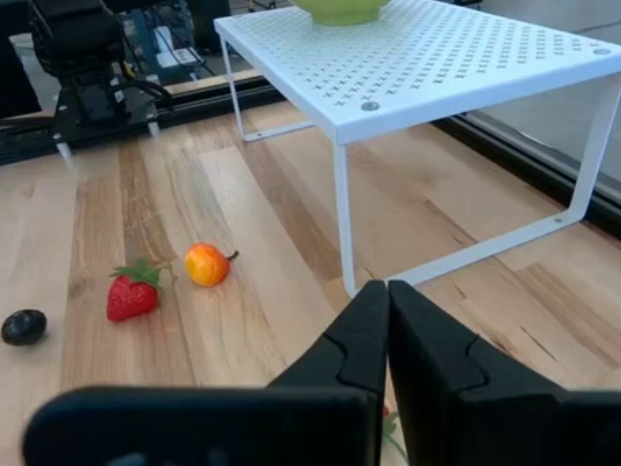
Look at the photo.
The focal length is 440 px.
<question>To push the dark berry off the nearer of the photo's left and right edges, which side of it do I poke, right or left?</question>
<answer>right</answer>
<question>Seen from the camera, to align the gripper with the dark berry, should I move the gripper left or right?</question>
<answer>left</answer>
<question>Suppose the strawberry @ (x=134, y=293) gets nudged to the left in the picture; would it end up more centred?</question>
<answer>no</answer>
